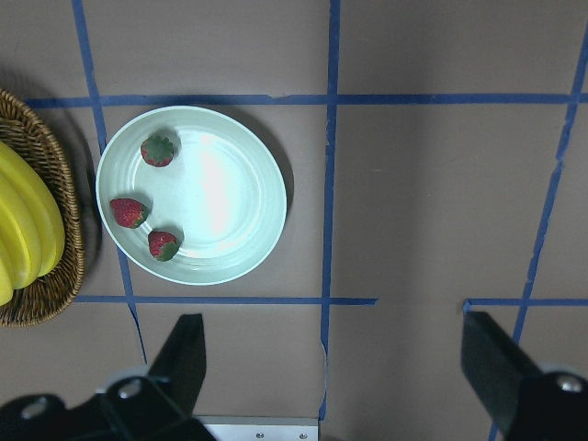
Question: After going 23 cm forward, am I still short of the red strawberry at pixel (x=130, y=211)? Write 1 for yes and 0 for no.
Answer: 1

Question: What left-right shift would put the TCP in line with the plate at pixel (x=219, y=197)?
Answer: 10.7 cm left

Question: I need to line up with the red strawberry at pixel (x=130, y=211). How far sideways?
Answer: 19.6 cm left

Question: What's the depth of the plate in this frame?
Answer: 46.3 cm

